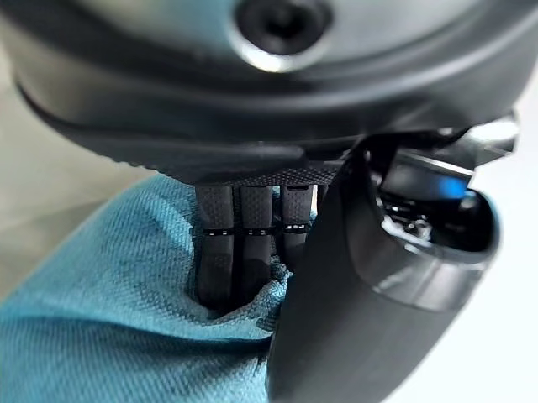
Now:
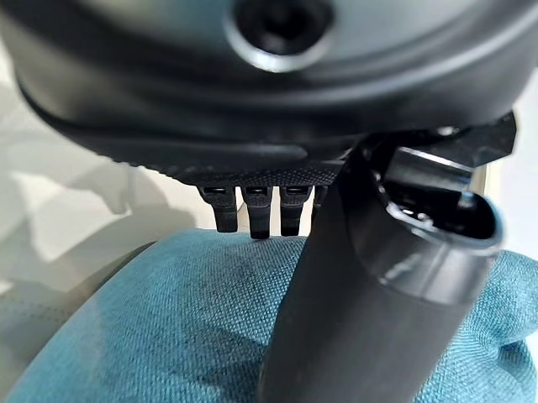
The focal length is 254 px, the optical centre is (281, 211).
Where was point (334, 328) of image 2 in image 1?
on the gripper
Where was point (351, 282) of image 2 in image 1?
on the gripper
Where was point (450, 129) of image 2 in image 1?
on the gripper
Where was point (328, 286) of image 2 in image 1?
on the gripper
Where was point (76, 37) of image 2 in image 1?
on the gripper
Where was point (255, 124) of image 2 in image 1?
on the gripper
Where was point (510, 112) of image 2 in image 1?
on the gripper
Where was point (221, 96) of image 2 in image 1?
on the gripper
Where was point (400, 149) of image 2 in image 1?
on the gripper
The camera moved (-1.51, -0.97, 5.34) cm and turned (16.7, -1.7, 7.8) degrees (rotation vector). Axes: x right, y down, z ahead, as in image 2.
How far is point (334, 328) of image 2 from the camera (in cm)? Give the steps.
In image 1: it moves with the camera, so can't triangulate
Depth by eye ≈ 6.3 cm
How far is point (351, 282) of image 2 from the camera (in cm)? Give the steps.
In image 1: it moves with the camera, so can't triangulate
Depth by eye ≈ 5.7 cm
